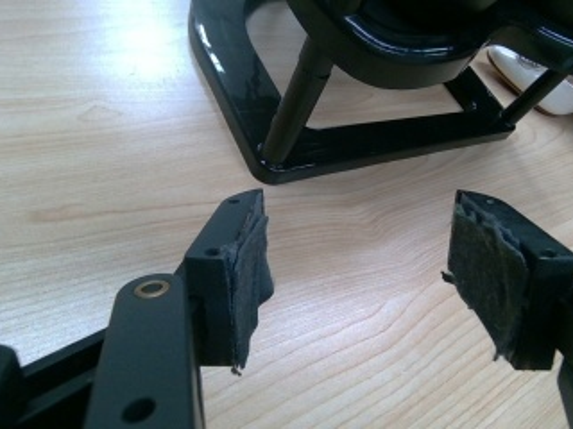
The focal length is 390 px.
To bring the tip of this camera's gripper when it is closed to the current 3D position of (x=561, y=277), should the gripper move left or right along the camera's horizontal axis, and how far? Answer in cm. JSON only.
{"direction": "right", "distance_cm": 3.0}

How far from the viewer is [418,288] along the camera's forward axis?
0.225 m

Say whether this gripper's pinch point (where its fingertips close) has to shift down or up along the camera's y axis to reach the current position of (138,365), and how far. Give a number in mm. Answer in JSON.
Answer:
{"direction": "down", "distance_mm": 18}

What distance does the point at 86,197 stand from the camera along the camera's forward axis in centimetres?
19.1

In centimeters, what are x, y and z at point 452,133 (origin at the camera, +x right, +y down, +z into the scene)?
(13.4, -6.6, 30.4)

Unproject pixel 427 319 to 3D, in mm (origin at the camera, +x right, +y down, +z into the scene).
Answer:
(81, 60, 216)

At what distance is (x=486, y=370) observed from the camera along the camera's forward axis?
0.689 feet

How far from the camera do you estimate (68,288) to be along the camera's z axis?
16.8cm

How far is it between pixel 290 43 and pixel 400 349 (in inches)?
9.57

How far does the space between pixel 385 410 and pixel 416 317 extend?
55 mm

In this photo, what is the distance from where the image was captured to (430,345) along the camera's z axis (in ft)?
0.680

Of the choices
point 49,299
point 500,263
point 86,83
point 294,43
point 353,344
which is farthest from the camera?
point 294,43

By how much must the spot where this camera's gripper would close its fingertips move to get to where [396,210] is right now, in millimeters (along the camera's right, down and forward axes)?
(54, -5, 143)

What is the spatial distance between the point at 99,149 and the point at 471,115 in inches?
11.39

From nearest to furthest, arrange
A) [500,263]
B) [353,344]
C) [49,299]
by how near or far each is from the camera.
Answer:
1. [500,263]
2. [49,299]
3. [353,344]

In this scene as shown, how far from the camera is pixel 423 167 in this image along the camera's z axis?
11.25 inches

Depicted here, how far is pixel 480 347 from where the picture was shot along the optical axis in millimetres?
217

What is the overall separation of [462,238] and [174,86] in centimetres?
20.8

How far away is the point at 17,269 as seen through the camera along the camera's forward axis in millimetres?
166

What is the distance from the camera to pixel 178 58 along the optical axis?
0.260m

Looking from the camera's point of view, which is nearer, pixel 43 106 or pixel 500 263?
pixel 500 263

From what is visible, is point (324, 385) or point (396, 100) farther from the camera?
point (396, 100)

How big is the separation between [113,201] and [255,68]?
0.423 ft

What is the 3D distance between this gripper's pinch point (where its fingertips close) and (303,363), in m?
0.099

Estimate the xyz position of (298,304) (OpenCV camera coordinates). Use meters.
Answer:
(0.006, 0.045, 0.196)

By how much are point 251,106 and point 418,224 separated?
132mm

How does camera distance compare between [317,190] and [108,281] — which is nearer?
[108,281]
